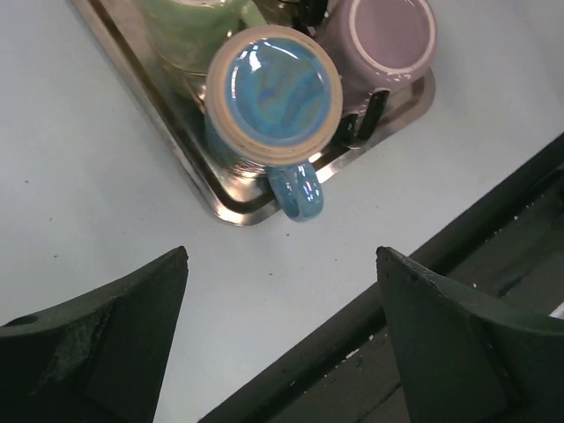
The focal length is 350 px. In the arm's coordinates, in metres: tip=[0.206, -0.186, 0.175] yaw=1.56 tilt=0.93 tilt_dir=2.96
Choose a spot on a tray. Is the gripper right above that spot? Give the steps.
Tray: pixel (241, 202)
Spot straight below the gripper: (242, 238)
Error right in the picture ~ 0.000 m
Error up in the picture ~ 0.032 m
Picture right, in the arm's axes = (cos(yaw), sin(yaw)) = (cos(1.56), sin(1.56)) = (0.011, 1.000)
Picture up, in the arm's axes = (-sin(yaw), cos(yaw)) = (-1.000, 0.011)
Move = error right * picture right + error up * picture up = 0.000 * (0.011, 1.000) + 0.032 * (-1.000, 0.011) = (-0.032, 0.000) m
Target = tip + move = (0.206, -0.186) + (-0.032, 0.000) = (0.174, -0.186) m
Distance to move = sqrt((-0.032)**2 + 0.000**2) = 0.032 m
Lined up (within 0.02 m)? 0.032 >= 0.02, so no
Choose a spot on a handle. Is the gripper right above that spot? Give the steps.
Handle: pixel (294, 184)
Spot straight below the gripper: (242, 238)
Error right in the picture ~ 0.026 m
Error up in the picture ~ 0.039 m
Picture right, in the arm's axes = (cos(yaw), sin(yaw)) = (cos(1.56), sin(1.56)) = (0.011, 1.000)
Picture up, in the arm's axes = (-sin(yaw), cos(yaw)) = (-1.000, 0.011)
Move = error right * picture right + error up * picture up = 0.026 * (0.011, 1.000) + 0.039 * (-1.000, 0.011) = (-0.039, 0.026) m
Target = tip + move = (0.206, -0.186) + (-0.039, 0.026) = (0.167, -0.160) m
Distance to move = sqrt((-0.039)**2 + 0.026**2) = 0.047 m
Lined up (within 0.02 m)? 0.047 >= 0.02, so no
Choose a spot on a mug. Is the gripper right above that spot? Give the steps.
Mug: pixel (273, 83)
Spot straight below the gripper: (242, 238)
Error right in the picture ~ 0.008 m
Error up in the picture ~ 0.096 m
Picture right, in the arm's axes = (cos(yaw), sin(yaw)) = (cos(1.56), sin(1.56)) = (0.011, 1.000)
Picture up, in the arm's axes = (-sin(yaw), cos(yaw)) = (-1.000, 0.011)
Move = error right * picture right + error up * picture up = 0.008 * (0.011, 1.000) + 0.096 * (-1.000, 0.011) = (-0.096, 0.009) m
Target = tip + move = (0.206, -0.186) + (-0.096, 0.009) = (0.110, -0.177) m
Distance to move = sqrt((-0.096)**2 + 0.009**2) = 0.096 m
Lined up (within 0.02 m)? 0.096 >= 0.02, so no
